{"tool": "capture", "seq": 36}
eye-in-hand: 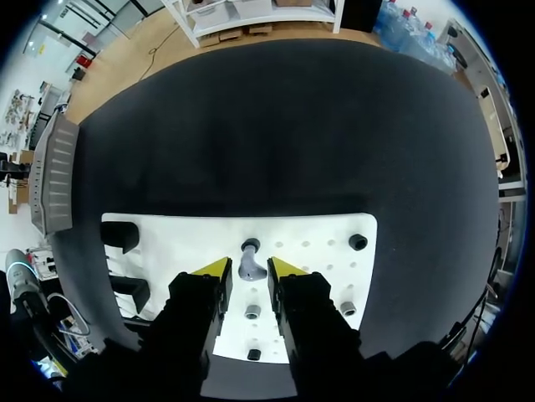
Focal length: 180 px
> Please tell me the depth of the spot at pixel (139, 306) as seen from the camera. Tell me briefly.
Roughly 0.113 m.
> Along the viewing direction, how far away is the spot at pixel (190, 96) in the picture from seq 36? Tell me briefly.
Its depth is about 0.152 m.
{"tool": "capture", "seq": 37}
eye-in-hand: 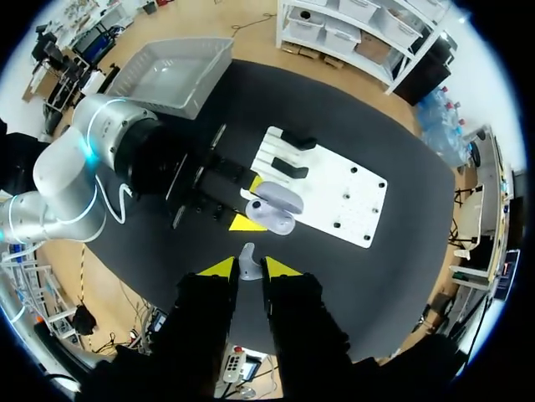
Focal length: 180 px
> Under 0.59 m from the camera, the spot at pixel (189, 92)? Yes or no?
yes
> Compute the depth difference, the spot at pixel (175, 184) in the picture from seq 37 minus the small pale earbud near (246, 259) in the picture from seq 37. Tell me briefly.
My estimate is 0.071 m.
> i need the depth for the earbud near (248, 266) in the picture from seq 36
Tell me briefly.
Maybe 0.096 m.
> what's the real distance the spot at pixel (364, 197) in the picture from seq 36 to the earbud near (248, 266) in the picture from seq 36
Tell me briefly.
Roughly 0.101 m.
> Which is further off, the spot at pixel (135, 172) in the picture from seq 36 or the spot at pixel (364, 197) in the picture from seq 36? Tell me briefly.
The spot at pixel (135, 172) in the picture from seq 36, by depth.
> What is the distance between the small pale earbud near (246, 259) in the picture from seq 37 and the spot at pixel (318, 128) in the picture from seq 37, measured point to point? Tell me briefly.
Best guess: 0.339 m.
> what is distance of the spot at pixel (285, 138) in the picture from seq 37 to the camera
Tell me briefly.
About 0.319 m from the camera.
